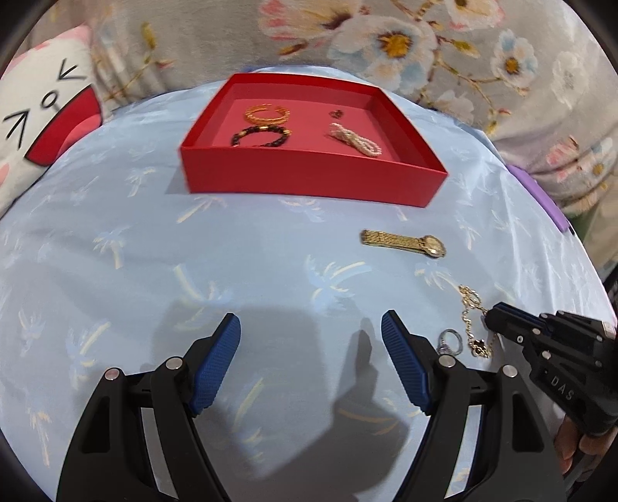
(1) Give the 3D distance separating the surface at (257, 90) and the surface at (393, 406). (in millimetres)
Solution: 420 mm.
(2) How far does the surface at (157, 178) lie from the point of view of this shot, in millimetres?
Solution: 201 mm.
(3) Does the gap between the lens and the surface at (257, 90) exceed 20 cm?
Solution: Yes.
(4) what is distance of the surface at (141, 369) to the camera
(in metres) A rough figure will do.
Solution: 0.09 m.
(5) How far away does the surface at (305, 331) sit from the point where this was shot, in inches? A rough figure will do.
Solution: 5 in.
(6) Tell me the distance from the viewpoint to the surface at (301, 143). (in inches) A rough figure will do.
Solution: 10 in.
